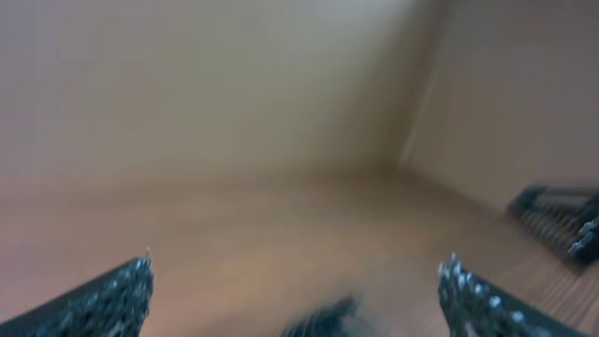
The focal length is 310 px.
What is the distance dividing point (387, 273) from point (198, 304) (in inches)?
11.04

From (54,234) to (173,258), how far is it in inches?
6.04

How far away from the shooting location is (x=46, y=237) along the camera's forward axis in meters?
0.38

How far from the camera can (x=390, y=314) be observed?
39.0 centimetres

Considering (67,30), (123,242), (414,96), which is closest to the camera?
(123,242)

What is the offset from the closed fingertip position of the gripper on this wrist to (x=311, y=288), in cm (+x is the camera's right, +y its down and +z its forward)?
(1.6, 12.4, 30.5)

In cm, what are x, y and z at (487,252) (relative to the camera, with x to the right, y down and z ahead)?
(37.8, 16.7, 60.7)

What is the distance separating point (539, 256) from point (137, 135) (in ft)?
2.83

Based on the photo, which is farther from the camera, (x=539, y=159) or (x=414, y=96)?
(x=414, y=96)

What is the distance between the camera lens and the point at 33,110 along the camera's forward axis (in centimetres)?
46.6

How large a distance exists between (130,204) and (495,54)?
970mm

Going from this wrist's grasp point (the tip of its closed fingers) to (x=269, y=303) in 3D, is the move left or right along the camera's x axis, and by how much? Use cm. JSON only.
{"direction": "left", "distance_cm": 3.6}

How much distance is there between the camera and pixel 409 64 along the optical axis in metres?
0.93

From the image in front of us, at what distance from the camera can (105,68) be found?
49.7 cm

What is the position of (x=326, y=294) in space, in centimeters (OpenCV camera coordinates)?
(3.4, 16.4, 39.7)

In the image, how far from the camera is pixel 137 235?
41.8cm

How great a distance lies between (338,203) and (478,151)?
0.52 m

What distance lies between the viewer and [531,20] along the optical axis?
77.1 centimetres

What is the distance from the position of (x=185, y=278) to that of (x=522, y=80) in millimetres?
924

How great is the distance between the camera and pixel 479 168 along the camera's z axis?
2.952 feet

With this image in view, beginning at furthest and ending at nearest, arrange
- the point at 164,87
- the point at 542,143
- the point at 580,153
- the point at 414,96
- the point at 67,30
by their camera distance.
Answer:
1. the point at 414,96
2. the point at 542,143
3. the point at 580,153
4. the point at 164,87
5. the point at 67,30

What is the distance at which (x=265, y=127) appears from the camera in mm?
725

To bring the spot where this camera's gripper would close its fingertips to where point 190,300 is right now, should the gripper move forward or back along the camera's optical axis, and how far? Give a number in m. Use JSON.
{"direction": "forward", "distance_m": 0.244}

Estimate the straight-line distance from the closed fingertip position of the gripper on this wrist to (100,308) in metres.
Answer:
0.05

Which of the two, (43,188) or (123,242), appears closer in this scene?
(123,242)

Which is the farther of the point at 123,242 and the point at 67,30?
the point at 67,30

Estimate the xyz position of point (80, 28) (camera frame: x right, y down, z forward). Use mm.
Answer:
(-335, -216, 459)
